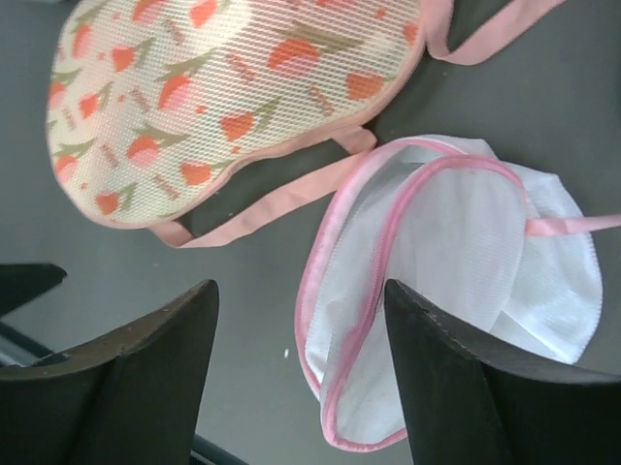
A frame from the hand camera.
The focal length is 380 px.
Which is closer to the camera if you compare the laundry bag at column 456, row 242 and the point at column 55, row 200?
A) the laundry bag at column 456, row 242
B) the point at column 55, row 200
-> A
Which lies at the greater depth: the point at column 179, row 438 or the point at column 309, row 448?
A) the point at column 179, row 438
B) the point at column 309, row 448
-> B
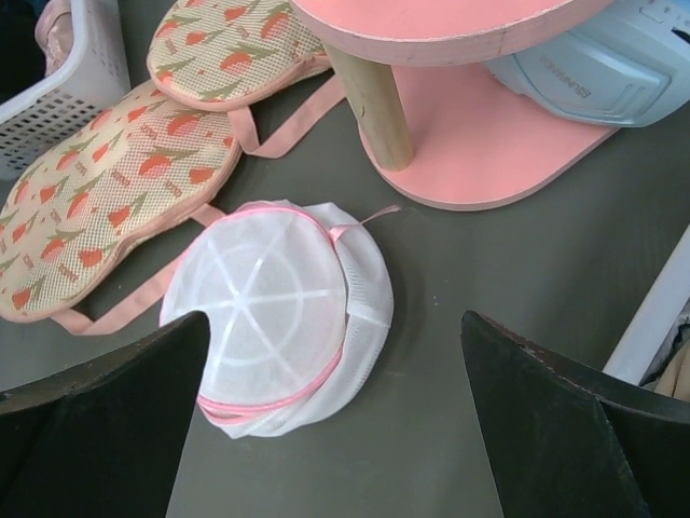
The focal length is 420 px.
Which is closer to the camera if you compare the point at column 127, row 315 and the point at column 681, row 324?
A) the point at column 127, row 315
B) the point at column 681, row 324
-> B
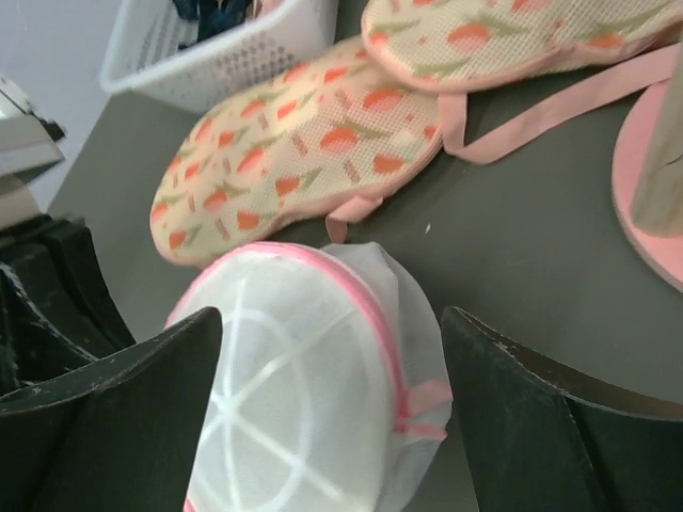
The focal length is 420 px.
Which is closer to the camera if you compare the bag at column 299, row 395 and the point at column 34, row 409?
A) the point at column 34, row 409
B) the bag at column 299, row 395
-> A
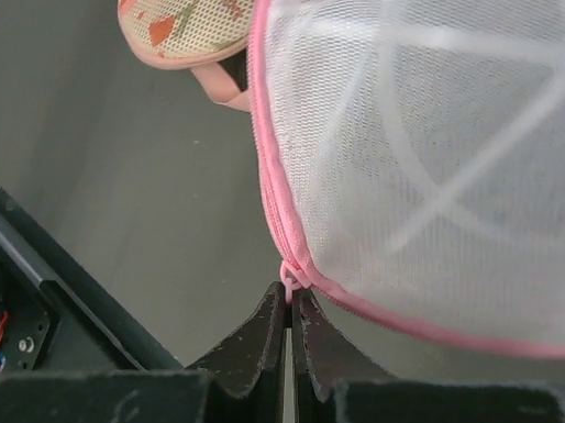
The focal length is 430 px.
Which is closer to the camera if you compare the point at column 89, row 321 and the point at column 224, row 178?
A) the point at column 89, row 321
B) the point at column 224, row 178
-> B
